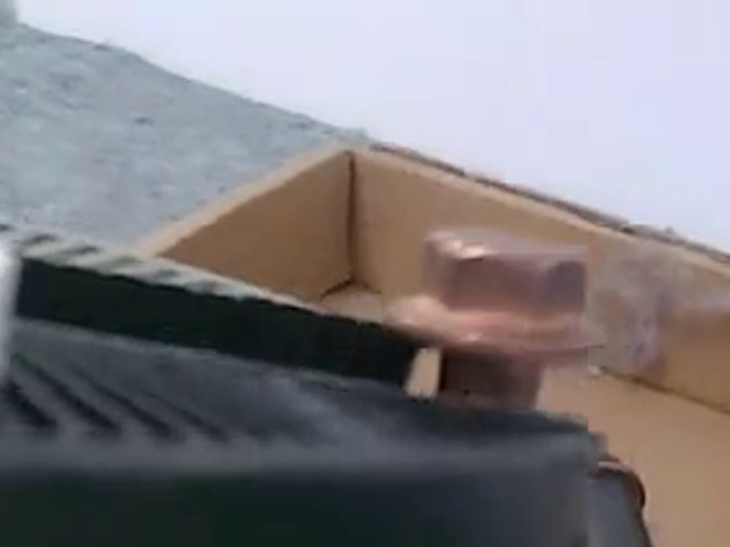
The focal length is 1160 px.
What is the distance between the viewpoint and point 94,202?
14.19 inches

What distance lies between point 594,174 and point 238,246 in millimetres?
179

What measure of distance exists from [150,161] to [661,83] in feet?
0.57

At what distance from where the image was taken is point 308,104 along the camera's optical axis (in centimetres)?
45.4

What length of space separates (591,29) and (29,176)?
0.19 metres

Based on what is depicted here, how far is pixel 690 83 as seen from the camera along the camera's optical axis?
389 mm

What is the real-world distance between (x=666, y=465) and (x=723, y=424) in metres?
0.03

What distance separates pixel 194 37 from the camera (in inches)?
18.26

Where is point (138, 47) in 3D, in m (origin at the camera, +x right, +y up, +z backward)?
(-0.086, 0.087, -0.475)

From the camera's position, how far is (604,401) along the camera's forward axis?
29.1 cm

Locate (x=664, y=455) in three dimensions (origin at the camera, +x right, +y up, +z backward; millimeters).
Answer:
(72, -44, -272)

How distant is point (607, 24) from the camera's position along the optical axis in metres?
0.40

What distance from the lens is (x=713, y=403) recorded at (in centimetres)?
29.2

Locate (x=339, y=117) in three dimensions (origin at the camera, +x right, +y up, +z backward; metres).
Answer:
(-0.009, 0.059, -0.450)

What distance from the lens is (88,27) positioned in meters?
0.48

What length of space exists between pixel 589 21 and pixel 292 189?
0.504 feet

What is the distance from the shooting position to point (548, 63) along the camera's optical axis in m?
0.41
